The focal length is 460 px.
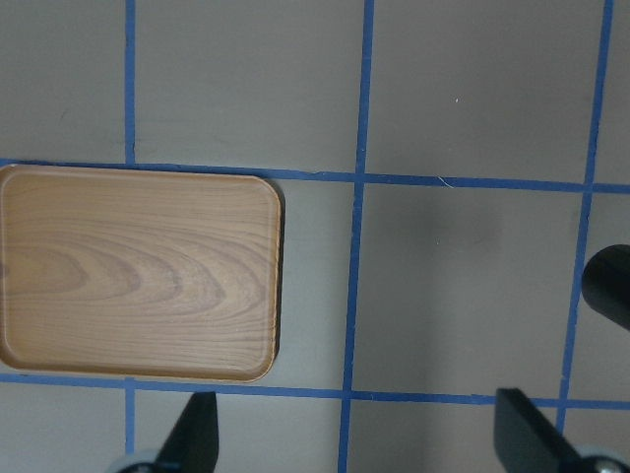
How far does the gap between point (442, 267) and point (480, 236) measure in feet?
0.174

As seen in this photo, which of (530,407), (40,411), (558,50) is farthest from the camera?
(40,411)

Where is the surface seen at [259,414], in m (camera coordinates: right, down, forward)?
(-0.066, 0.199, 0.516)

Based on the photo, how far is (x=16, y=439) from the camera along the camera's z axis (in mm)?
520

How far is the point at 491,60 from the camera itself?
0.472m

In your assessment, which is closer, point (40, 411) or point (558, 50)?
point (558, 50)

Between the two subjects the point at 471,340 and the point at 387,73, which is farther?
the point at 471,340

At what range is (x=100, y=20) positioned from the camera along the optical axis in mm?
468

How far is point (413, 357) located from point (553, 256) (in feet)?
0.613

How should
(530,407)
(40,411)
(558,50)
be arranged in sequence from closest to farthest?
(530,407)
(558,50)
(40,411)

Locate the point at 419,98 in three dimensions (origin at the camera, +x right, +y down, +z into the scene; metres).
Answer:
(0.107, -0.146, 0.476)

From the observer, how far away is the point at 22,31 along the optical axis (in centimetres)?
46.9

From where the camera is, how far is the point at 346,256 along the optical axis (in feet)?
1.625

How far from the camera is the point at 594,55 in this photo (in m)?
0.471

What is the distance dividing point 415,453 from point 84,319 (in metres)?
0.401

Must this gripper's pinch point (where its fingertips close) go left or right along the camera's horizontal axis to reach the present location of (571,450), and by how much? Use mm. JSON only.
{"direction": "right", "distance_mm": 50}

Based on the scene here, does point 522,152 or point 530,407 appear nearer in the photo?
point 530,407

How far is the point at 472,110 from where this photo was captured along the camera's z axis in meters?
0.478

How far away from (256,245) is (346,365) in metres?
0.167

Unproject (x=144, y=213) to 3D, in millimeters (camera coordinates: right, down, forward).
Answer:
(-186, -27, 489)

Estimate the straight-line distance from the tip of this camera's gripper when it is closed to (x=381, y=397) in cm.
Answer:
37.8

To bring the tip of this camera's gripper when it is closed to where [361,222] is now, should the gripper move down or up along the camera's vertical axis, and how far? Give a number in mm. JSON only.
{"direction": "up", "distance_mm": 75}

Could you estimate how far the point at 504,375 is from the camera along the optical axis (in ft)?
1.674

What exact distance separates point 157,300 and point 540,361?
429 mm

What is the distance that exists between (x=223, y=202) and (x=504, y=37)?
33.8 cm

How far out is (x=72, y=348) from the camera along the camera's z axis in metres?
0.506

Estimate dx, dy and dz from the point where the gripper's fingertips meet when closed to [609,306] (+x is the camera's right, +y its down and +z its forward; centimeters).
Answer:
(21.1, -0.5, 18.8)
